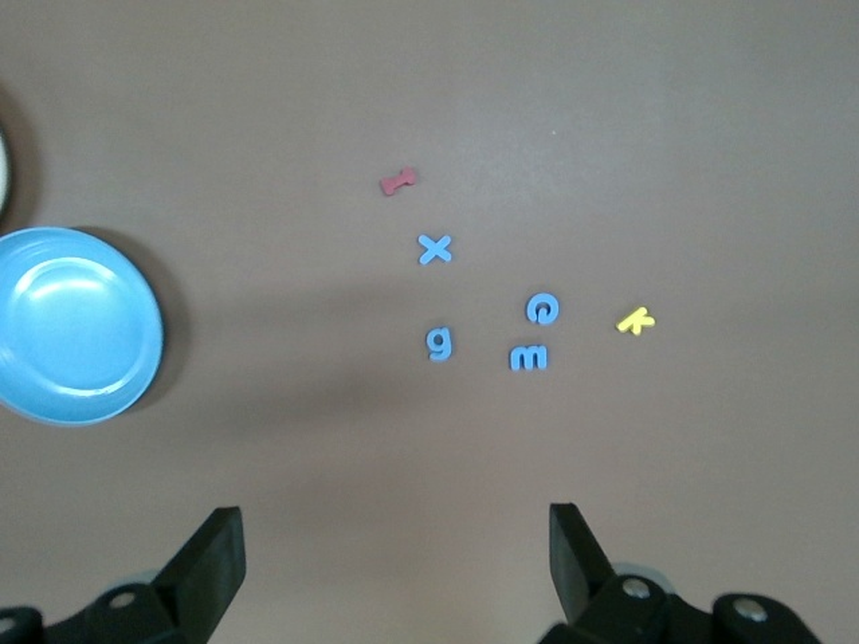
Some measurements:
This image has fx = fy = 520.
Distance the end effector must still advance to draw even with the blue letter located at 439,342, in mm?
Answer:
Approx. 371 millimeters.
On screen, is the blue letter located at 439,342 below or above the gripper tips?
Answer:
Above.
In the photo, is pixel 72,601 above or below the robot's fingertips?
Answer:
Below.
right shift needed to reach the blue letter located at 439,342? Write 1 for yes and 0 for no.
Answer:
1
